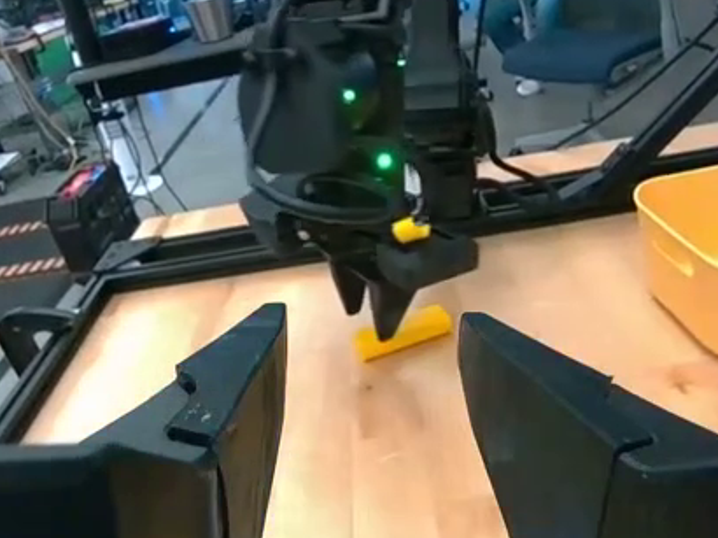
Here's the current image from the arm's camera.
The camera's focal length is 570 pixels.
**Question:** In 3D, how far are the fingertips from the small yellow wooden block at <426, 326>? Report lengths in centimeters.
**Answer:** 33.0 centimetres

